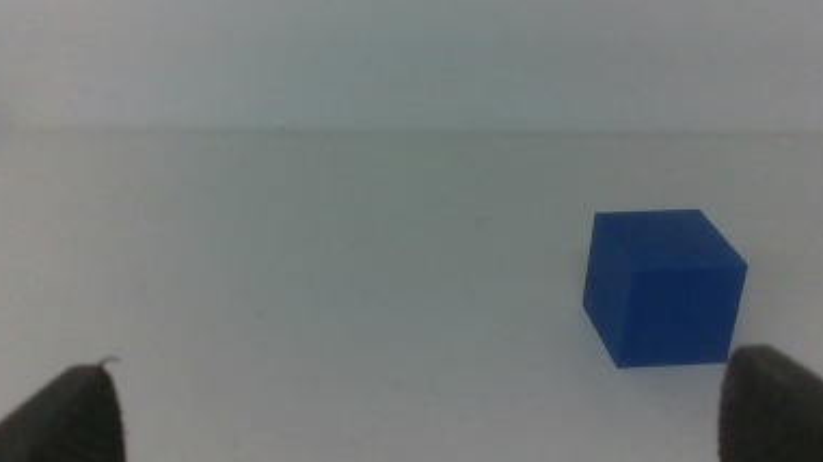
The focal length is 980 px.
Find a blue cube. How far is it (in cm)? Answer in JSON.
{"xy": [664, 290], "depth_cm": 41.3}
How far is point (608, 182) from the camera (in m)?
0.591
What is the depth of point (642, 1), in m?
0.615
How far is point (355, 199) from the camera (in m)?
0.563
